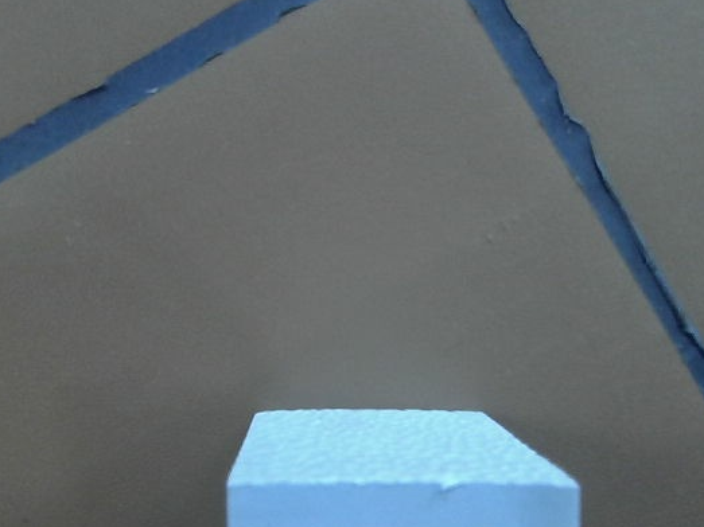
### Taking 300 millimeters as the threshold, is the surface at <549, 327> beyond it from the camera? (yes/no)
no

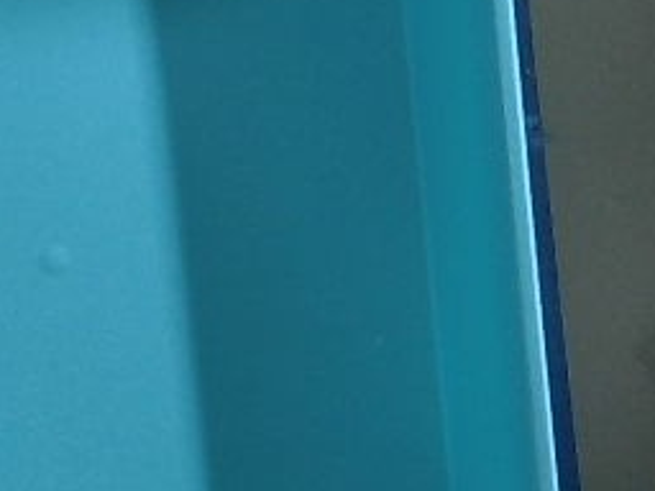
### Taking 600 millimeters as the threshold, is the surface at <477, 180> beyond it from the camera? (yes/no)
no

